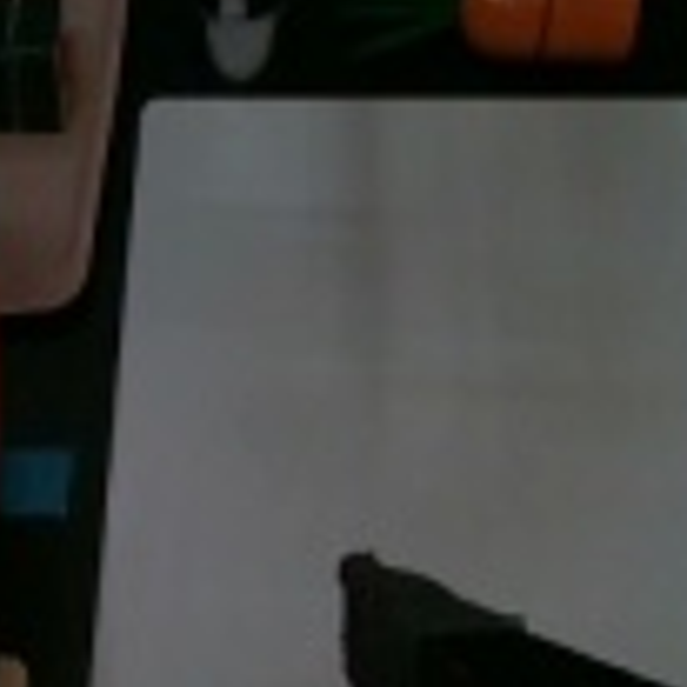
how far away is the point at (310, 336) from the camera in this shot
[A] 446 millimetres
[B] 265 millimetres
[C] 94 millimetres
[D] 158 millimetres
A
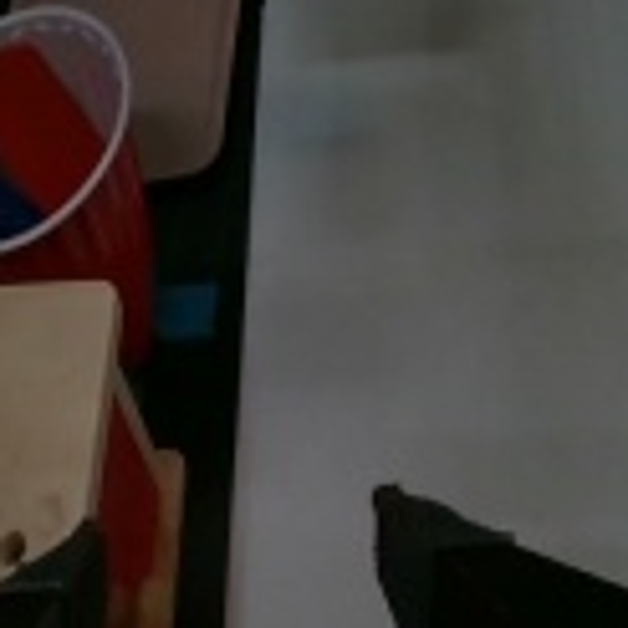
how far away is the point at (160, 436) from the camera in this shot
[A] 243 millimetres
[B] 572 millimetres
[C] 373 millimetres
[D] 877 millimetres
C
